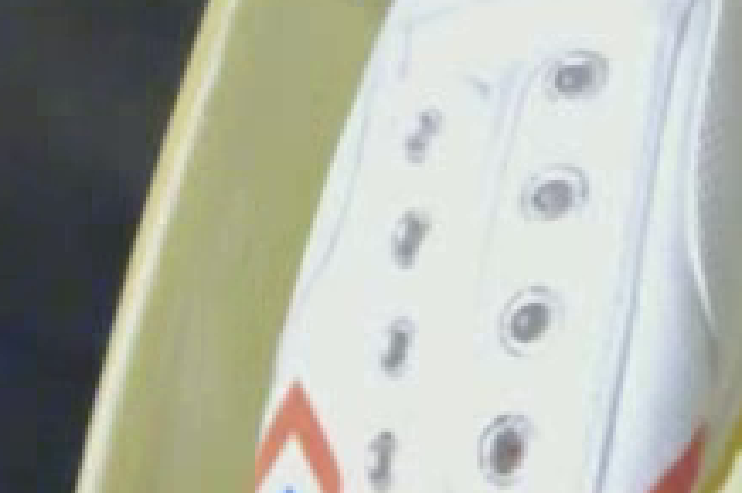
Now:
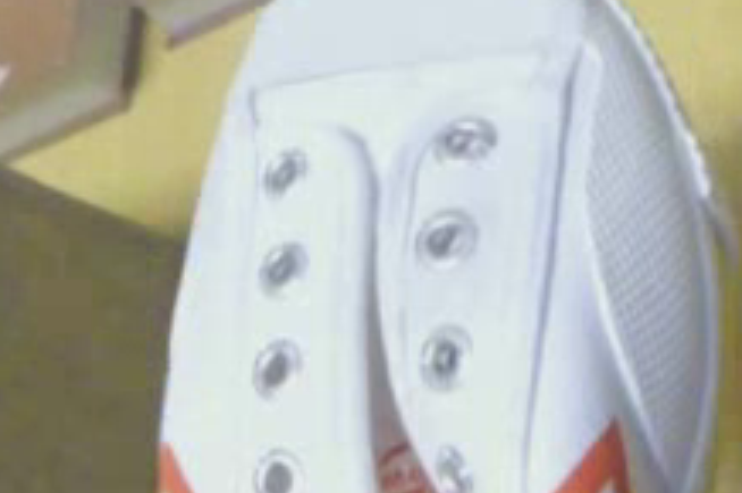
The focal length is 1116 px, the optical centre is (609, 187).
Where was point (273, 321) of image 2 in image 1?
moved
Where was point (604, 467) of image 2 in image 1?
moved
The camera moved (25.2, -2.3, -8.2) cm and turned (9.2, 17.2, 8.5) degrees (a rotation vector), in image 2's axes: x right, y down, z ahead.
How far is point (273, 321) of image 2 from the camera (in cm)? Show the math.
In image 1: it moved, so can't triangulate
Estimated depth: about 15.3 cm
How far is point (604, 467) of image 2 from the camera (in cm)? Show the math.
In image 1: it moved, so can't triangulate
Estimated depth: about 13.4 cm
